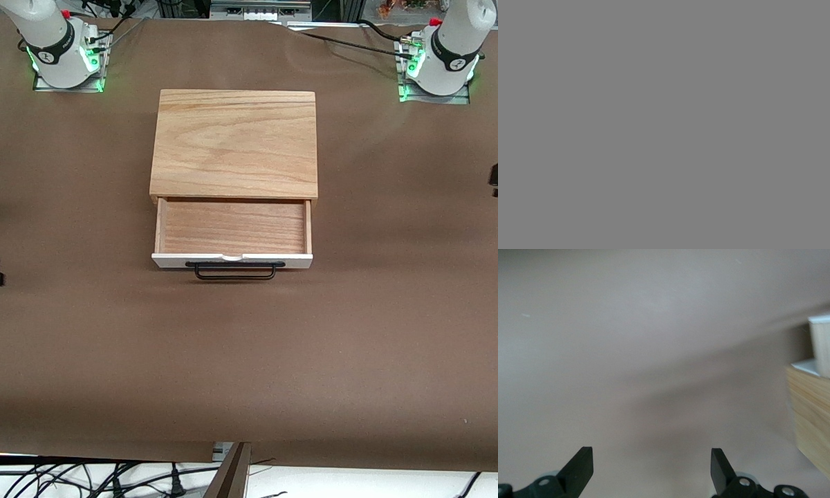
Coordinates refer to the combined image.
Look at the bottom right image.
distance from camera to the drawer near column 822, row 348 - 42 cm.
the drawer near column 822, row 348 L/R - Right.
